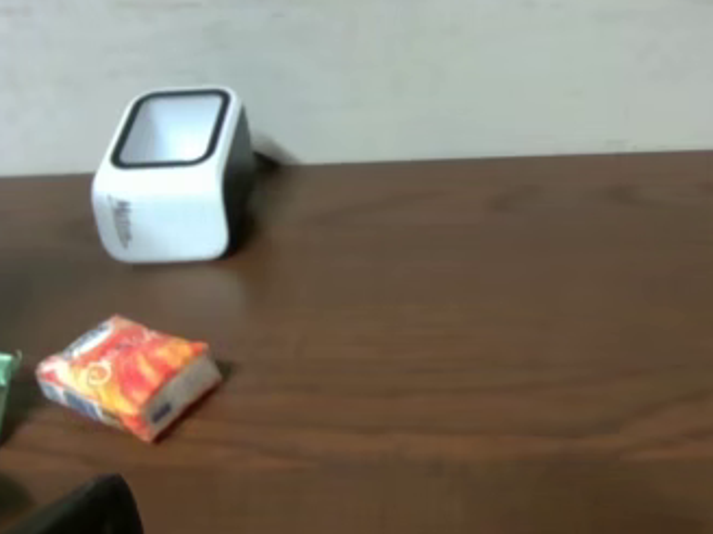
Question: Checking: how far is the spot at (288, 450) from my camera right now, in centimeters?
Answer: 33.9

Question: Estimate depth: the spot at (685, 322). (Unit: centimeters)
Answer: 37.4

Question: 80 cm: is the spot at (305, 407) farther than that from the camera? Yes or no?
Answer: no

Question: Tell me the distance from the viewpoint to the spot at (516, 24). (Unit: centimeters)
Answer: 54.0

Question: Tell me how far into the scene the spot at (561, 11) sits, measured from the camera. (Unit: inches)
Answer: 20.8

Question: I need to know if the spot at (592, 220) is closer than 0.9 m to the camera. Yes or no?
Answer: yes

